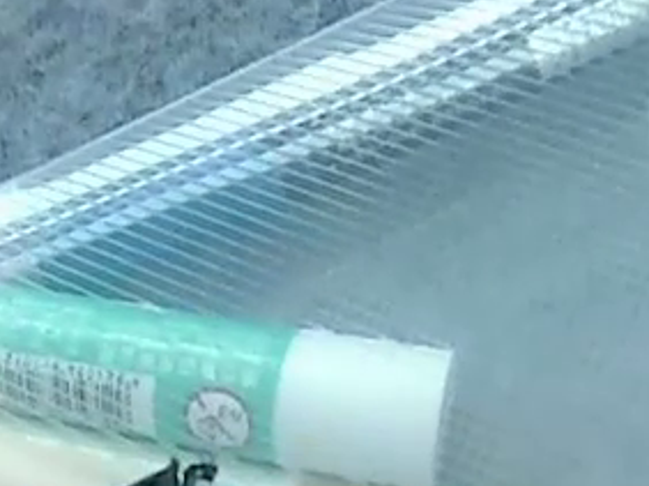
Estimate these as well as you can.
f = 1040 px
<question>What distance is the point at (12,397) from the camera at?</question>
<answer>17.3 centimeters</answer>
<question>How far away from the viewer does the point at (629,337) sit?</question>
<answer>16.1 centimeters</answer>
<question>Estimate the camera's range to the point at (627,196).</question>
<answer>16.9 centimeters</answer>
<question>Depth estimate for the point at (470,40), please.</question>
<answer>18.3 centimeters</answer>
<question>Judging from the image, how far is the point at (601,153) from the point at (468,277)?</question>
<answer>2.9 centimeters</answer>
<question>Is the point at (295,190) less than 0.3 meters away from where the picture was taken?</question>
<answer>Yep</answer>
